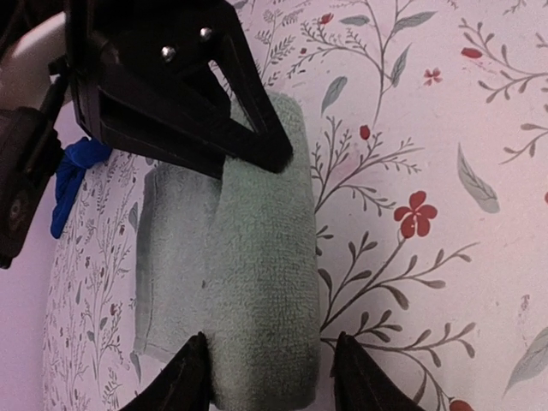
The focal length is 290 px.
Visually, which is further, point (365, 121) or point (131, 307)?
point (131, 307)

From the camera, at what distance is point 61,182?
1.392ft

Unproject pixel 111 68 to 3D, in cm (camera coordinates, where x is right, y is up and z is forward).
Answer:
(-5.4, 4.5, 8.2)

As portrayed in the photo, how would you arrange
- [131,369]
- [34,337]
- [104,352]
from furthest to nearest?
[34,337], [104,352], [131,369]

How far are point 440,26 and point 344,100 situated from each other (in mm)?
72

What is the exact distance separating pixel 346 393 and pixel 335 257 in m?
0.06

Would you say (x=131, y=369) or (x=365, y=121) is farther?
(x=131, y=369)

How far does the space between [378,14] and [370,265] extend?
0.496ft

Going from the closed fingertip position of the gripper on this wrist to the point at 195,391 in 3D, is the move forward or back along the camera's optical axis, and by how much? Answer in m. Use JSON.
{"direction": "back", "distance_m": 0.021}

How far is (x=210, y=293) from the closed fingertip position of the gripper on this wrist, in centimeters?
3.0

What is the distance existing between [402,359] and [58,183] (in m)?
0.55

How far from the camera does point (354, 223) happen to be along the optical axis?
122 mm

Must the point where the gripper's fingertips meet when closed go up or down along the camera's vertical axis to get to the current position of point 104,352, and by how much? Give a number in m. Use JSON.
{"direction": "down", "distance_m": 0.092}

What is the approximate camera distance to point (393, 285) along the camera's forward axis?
0.10 meters

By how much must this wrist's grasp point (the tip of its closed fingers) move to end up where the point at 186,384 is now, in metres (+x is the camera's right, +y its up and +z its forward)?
(-0.023, 0.003, -0.029)

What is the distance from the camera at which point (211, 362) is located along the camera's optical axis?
8.3cm

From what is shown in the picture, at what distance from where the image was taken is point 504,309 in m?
0.07

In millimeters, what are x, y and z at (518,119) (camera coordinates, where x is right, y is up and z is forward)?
(101, 34, 87)

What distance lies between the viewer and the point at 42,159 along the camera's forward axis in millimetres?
77

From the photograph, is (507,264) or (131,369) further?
(131,369)

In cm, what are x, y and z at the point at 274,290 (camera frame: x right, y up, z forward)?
(0.1, -2.9, 9.3)

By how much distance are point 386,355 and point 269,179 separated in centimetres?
8.3

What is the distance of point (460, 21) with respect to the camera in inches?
4.47

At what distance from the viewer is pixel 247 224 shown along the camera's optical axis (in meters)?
0.10

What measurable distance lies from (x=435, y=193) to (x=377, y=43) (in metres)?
0.10

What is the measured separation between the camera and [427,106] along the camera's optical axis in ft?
0.38

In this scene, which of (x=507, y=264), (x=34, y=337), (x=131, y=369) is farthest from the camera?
(x=34, y=337)
